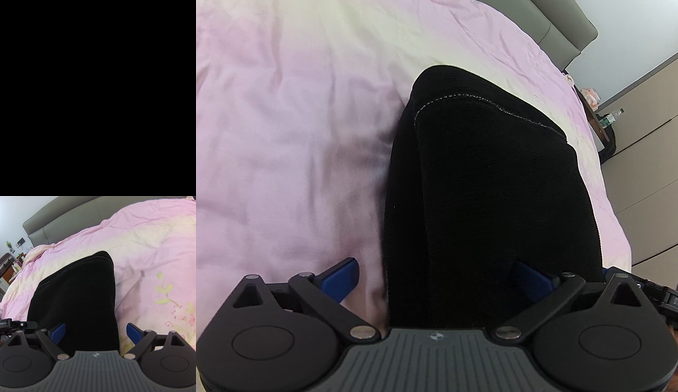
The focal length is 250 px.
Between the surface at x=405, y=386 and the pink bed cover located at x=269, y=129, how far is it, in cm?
17.4
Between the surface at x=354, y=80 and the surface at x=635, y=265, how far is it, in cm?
177.8
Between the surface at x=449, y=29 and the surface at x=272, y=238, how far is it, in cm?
53.3
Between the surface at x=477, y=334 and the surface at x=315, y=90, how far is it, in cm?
21.1
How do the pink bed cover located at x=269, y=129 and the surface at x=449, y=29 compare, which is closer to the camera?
pink bed cover located at x=269, y=129
